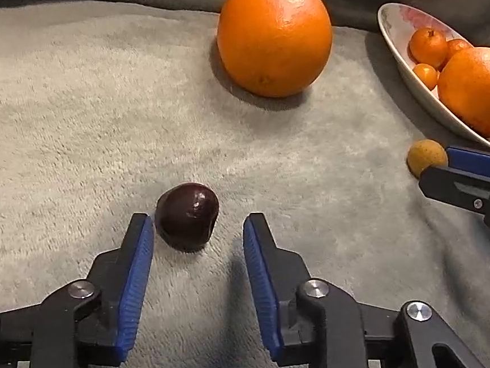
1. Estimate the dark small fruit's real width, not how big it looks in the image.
The span of the dark small fruit from edge to edge is 2.2 centimetres.
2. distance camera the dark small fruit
The camera's distance to the dark small fruit comes out to 12.2 centimetres.
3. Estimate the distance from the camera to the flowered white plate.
The z-distance from the camera to the flowered white plate is 26.9 centimetres.
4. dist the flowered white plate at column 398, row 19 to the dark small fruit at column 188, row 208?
In the real scene, the flowered white plate at column 398, row 19 and the dark small fruit at column 188, row 208 are separated by 27.2 centimetres, point to point.
